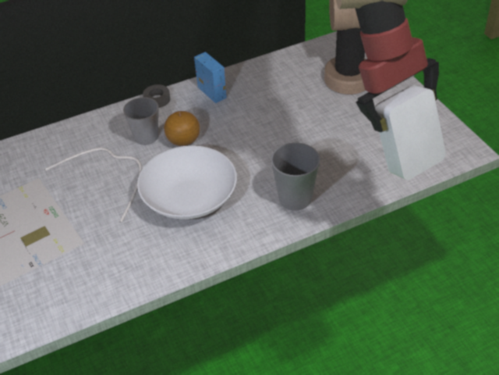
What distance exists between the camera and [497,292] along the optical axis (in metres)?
2.05

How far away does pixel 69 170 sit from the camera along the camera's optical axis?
1478 mm

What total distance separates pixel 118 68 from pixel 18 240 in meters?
0.69

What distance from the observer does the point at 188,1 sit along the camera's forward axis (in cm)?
187.0

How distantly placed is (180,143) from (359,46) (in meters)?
0.43

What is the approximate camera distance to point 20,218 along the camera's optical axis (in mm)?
1393

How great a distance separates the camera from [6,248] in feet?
4.40

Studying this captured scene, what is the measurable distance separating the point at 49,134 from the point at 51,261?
34.8cm

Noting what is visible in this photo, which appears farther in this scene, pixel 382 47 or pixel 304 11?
pixel 304 11

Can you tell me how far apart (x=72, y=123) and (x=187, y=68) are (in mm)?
509

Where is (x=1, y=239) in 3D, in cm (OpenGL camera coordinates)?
(-45.6, -9.6, -135.8)

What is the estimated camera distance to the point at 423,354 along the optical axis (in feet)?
6.31

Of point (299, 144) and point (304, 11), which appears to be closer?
point (299, 144)

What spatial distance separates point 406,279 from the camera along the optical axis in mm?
2094

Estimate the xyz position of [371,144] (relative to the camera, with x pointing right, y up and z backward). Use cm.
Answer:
(24.8, 8.8, -149.6)

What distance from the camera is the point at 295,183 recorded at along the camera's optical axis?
131.2 centimetres
